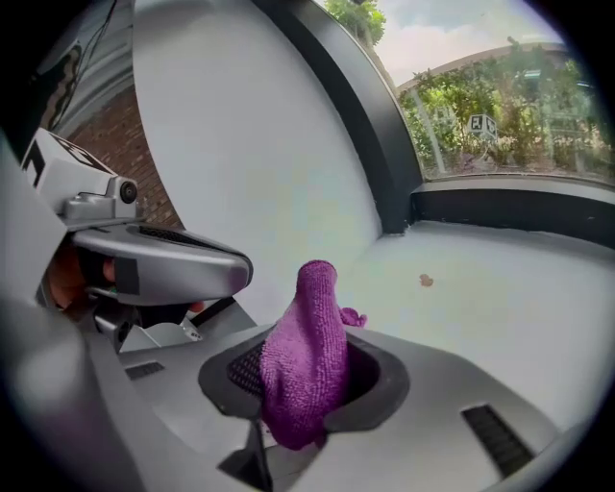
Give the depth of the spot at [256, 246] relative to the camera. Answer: 15cm
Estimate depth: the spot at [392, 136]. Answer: 17cm
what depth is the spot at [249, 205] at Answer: 14cm
